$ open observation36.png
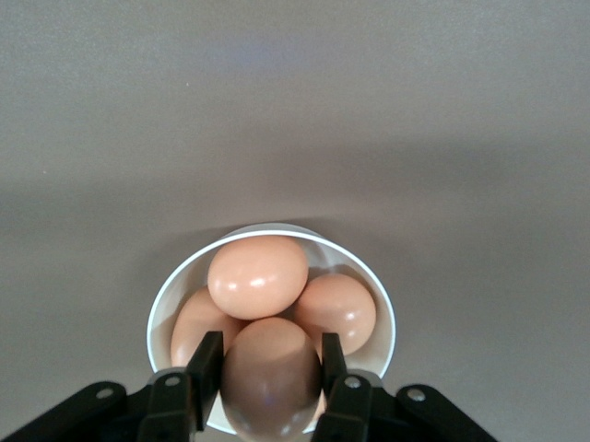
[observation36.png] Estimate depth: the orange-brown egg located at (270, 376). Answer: 13.3 cm from the camera.
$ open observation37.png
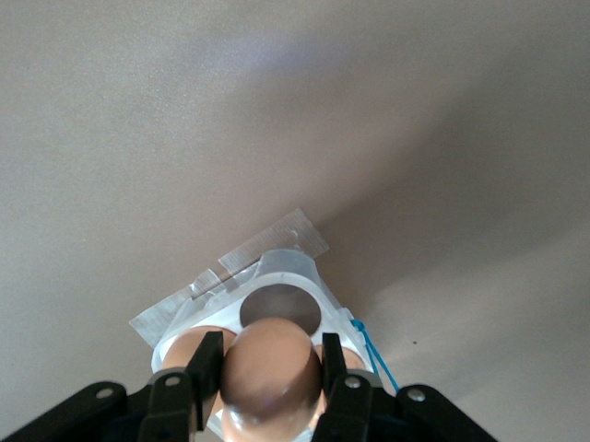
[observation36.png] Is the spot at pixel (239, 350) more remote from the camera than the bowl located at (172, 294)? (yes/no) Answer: no
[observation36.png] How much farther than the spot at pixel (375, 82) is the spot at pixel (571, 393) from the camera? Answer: Roughly 7.5 cm farther from the camera.
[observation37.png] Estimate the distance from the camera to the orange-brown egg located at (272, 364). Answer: Approximately 13.7 cm.
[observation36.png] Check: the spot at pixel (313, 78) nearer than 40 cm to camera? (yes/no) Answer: yes
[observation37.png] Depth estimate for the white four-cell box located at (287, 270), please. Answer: 18.0 cm, roughly.
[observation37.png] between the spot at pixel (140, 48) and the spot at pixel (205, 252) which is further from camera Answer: The spot at pixel (205, 252) is more distant.
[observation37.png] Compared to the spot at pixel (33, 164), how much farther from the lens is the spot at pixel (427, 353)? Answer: It's 4.5 cm farther away.
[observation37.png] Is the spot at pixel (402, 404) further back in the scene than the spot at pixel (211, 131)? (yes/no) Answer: no
